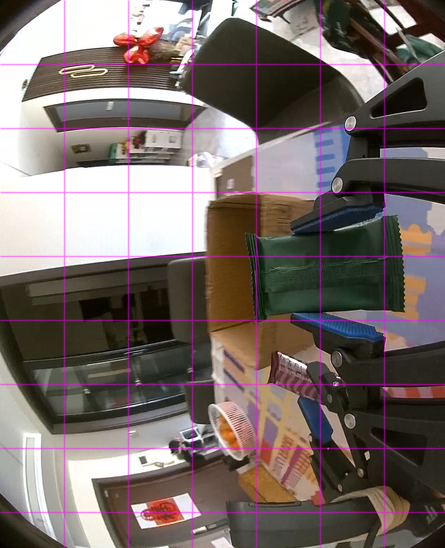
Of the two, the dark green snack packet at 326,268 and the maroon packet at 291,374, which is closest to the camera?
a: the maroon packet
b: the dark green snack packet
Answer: b
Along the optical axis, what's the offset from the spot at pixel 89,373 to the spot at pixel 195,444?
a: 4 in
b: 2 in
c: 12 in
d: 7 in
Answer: c
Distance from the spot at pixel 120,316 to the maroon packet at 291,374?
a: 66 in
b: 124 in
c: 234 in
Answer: b
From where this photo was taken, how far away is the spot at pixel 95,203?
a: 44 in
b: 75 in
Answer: a
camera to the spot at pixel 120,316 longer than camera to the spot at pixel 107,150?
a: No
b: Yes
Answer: a
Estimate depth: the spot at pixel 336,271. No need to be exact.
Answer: 4 in
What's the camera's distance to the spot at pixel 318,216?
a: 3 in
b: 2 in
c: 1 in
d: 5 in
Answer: a
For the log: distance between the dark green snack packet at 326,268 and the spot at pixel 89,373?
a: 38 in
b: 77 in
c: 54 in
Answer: b
